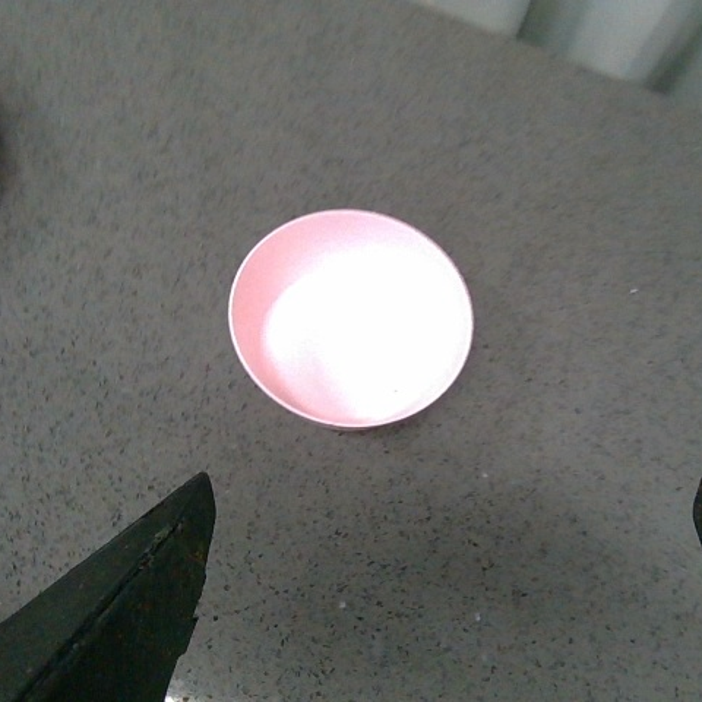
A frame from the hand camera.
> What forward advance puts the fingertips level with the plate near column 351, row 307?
23.2 centimeters.
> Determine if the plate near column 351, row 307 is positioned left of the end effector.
yes
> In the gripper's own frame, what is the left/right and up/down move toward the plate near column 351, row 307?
Left 3.4 centimeters and down 7.4 centimeters.
